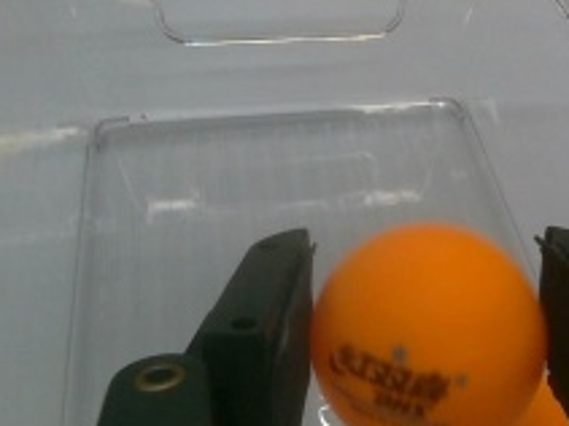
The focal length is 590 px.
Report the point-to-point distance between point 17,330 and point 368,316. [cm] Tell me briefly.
The segment joining point 17,330 and point 368,316 has a length of 15 centimeters.
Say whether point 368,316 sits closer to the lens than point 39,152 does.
yes
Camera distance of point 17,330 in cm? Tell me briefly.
The distance between the lens and point 17,330 is 19 centimeters.
